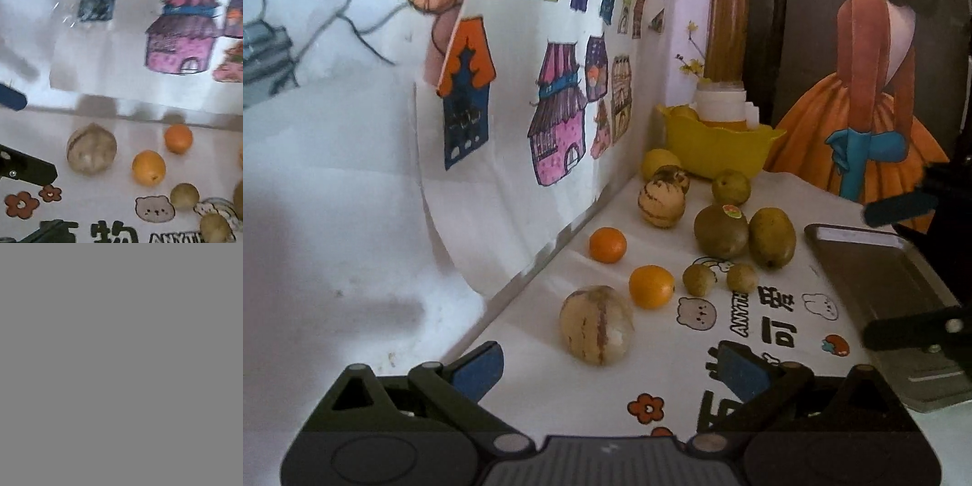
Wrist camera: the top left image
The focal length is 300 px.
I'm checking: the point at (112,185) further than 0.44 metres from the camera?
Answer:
no
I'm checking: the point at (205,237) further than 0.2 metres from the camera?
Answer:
yes
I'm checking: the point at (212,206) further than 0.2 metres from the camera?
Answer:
yes
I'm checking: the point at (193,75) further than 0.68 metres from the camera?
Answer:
no
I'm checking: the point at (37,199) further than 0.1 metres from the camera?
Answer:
yes
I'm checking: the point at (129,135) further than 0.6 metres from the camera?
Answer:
no
